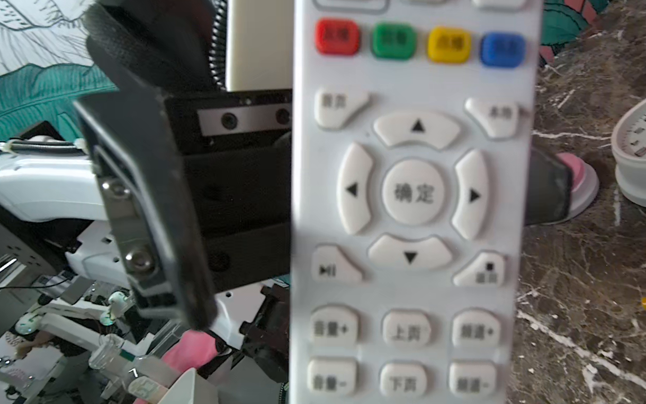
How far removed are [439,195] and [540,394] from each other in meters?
0.298

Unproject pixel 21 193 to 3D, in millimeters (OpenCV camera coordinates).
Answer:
(-245, -4, 355)

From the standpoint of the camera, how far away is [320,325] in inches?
2.80

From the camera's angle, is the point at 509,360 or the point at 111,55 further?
the point at 111,55

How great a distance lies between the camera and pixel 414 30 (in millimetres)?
65

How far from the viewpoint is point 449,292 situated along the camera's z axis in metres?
0.067

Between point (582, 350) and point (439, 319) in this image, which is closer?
point (439, 319)

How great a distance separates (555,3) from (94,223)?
0.802 m

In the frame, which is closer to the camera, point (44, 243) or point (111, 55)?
point (111, 55)

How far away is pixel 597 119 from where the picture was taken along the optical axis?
1.375 ft

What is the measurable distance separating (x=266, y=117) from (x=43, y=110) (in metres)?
0.667

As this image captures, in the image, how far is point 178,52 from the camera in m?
0.194

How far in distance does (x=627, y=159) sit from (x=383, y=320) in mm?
347

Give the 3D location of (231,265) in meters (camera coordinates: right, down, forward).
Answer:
(-0.032, 0.022, 0.138)

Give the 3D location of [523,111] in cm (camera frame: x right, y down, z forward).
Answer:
(3.9, -1.6, 6.3)

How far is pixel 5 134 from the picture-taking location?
680 mm

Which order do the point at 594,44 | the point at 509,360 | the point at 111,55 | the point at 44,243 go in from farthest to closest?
the point at 594,44
the point at 44,243
the point at 111,55
the point at 509,360

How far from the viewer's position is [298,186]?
0.072 metres

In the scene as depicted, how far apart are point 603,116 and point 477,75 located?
0.494m

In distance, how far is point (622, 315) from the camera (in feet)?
0.821

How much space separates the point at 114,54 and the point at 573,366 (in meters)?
0.364

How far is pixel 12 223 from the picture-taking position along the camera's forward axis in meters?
0.377

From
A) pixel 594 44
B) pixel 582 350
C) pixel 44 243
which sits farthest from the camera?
pixel 594 44
